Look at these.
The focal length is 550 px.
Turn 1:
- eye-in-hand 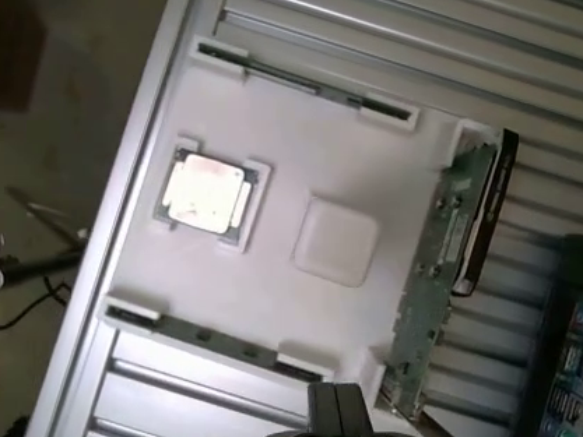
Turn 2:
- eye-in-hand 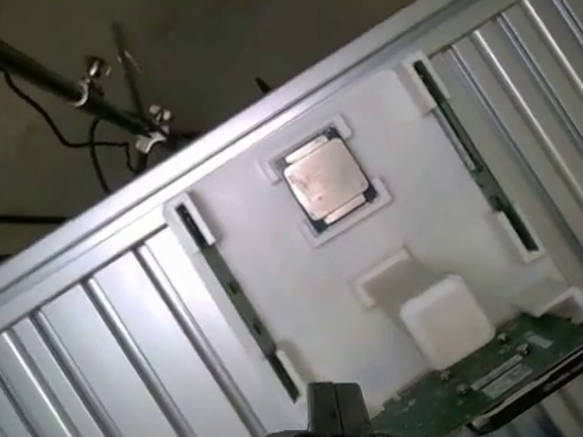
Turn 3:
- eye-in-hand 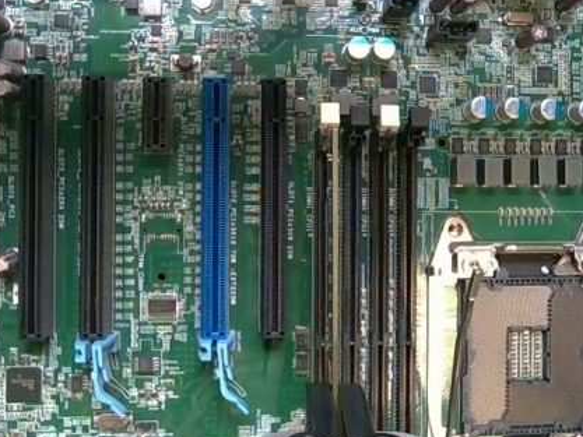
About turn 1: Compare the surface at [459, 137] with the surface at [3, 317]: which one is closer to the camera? The surface at [459, 137].
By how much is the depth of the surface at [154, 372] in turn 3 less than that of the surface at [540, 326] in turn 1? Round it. 6 inches.
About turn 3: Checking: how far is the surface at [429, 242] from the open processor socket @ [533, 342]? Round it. ~2 inches.
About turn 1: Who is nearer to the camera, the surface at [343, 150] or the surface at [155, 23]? The surface at [343, 150].
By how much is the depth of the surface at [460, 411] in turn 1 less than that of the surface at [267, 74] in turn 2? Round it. 33 inches.
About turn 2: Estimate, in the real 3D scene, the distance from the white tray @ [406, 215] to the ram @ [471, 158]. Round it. ~2 inches.
